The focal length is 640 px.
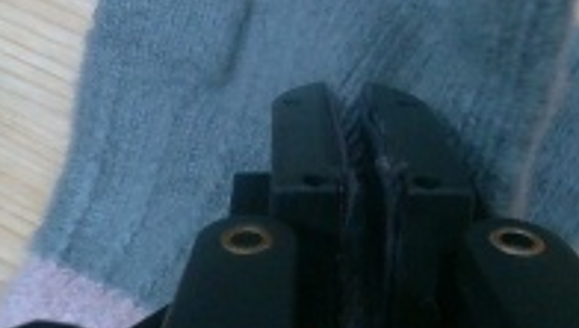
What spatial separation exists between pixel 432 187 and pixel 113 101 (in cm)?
6.2

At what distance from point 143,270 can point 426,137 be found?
0.174 feet

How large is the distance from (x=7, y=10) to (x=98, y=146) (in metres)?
0.106

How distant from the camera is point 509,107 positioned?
96 mm

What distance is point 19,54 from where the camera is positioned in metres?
0.187

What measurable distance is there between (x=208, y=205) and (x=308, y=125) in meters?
0.028

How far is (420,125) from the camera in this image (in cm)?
8.7

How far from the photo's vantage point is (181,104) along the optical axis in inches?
4.23

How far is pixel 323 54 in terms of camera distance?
100 millimetres

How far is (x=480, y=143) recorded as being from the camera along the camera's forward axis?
0.320 feet

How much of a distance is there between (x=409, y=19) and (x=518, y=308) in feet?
0.182

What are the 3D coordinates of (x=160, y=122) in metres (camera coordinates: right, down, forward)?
(-0.022, -0.007, 0.109)

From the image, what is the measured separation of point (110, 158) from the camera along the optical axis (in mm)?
113

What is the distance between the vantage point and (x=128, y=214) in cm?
11.0

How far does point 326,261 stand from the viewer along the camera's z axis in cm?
7.5

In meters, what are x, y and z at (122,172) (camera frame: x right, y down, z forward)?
(-0.029, 0.001, 0.111)

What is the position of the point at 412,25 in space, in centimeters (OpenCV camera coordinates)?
(2.0, -2.3, 10.3)

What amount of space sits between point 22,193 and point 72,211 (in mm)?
64
